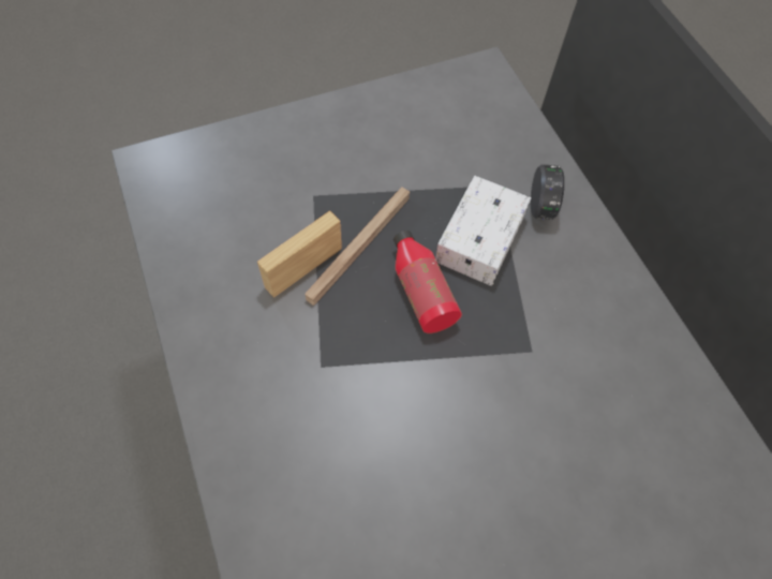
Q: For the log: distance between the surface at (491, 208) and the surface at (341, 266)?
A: ~247 millimetres
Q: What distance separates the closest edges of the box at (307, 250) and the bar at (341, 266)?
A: ~13 millimetres
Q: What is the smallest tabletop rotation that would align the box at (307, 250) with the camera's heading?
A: ~45 deg
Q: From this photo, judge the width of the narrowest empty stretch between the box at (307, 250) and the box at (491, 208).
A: ~147 millimetres
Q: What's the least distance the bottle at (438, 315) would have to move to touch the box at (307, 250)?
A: ~80 millimetres
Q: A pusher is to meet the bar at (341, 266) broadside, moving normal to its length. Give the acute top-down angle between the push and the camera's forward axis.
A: ~54 deg
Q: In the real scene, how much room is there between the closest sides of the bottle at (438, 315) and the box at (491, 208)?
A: ~10 millimetres
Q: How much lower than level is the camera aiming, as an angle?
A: ~62 deg
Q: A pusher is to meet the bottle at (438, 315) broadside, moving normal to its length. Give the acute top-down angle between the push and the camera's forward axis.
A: ~69 deg
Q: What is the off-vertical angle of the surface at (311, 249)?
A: ~1 deg
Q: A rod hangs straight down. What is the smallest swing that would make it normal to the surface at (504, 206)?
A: ~0 deg
